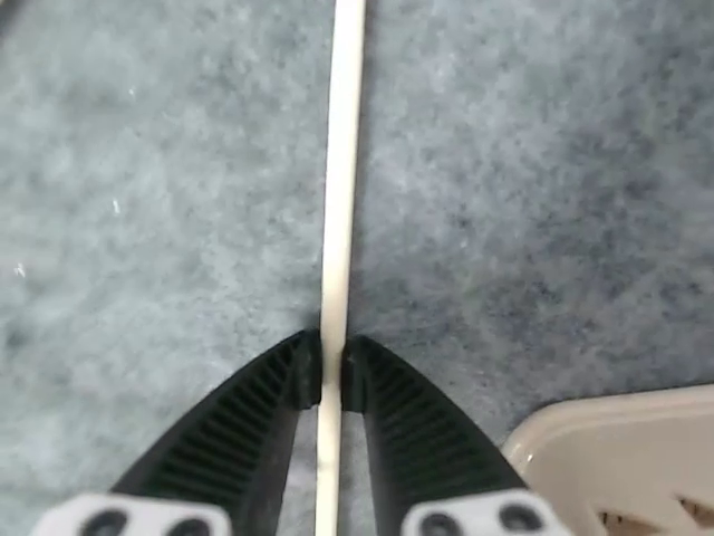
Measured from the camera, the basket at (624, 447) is 0.129 m away.
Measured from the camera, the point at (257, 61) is 0.099 m away.
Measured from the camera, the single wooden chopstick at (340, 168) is 0.104 m away.
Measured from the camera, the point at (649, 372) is 0.125 m away.
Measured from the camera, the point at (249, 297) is 0.115 m away.
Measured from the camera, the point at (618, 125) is 0.106 m away.
